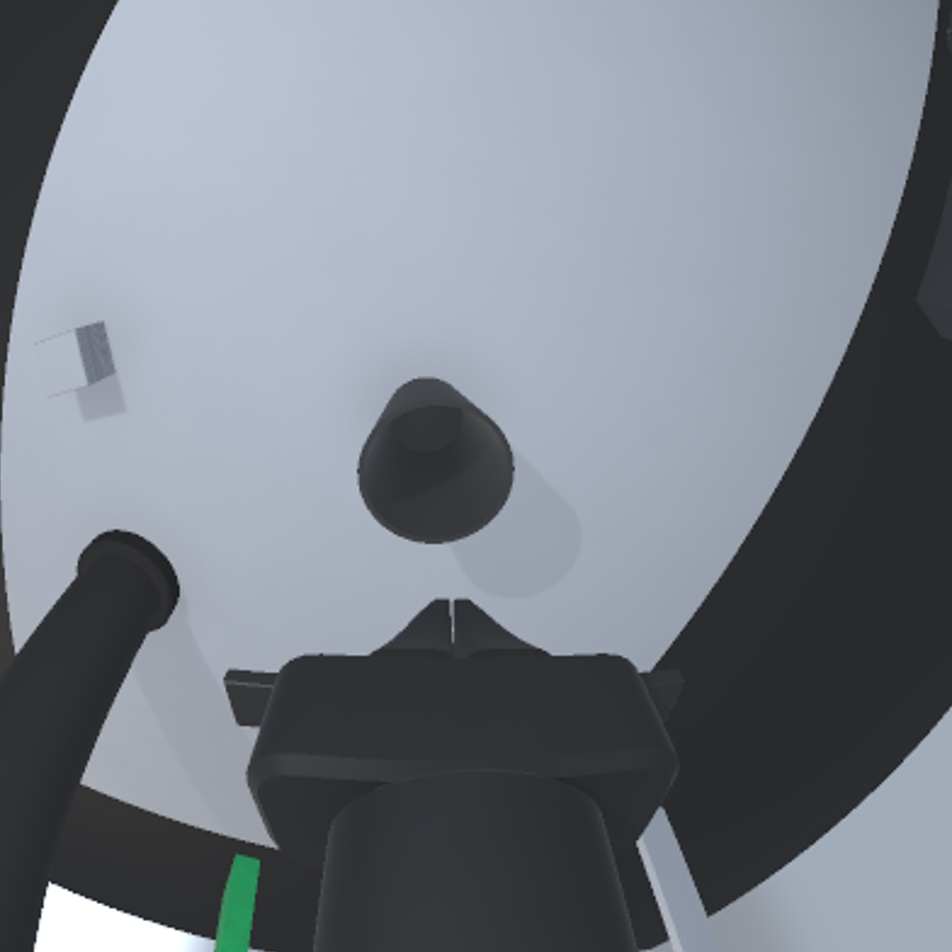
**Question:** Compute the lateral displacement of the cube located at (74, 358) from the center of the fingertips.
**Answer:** 22.9 centimeters to the left or so.

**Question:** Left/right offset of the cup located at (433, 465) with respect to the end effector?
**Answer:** 0.5 centimeters to the left, approximately.

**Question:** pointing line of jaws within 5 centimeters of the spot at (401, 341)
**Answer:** no

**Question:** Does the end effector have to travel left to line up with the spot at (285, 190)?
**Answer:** yes

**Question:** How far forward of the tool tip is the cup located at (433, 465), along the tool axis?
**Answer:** About 15.4 centimeters.

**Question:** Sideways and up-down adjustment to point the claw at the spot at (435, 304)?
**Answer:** Jog 0.3 centimeters to the left and 9.6 centimeters up.

